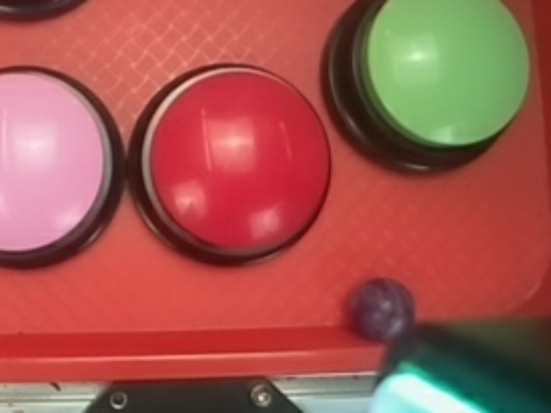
<question>Given 360 millimeters, is the spot at pixel (125, 103) nearer the camera than that? Answer yes or no.</question>
<answer>Yes</answer>
<question>How much farther than the spot at pixel (157, 103) is the spot at pixel (331, 11) from the camera?</question>
<answer>47 millimeters behind.</answer>
<question>camera to the small purple ball at pixel (383, 301) distance pls</question>
<answer>It's about 297 millimeters away.</answer>
<question>For the spot at pixel (223, 261) and the spot at pixel (45, 215), which is farther from the camera?</question>
<answer>The spot at pixel (223, 261), I'd say.</answer>
<question>Tell me how far it is between the small purple ball at pixel (383, 301) and the spot at pixel (125, 103).</question>
<answer>~141 millimeters</answer>
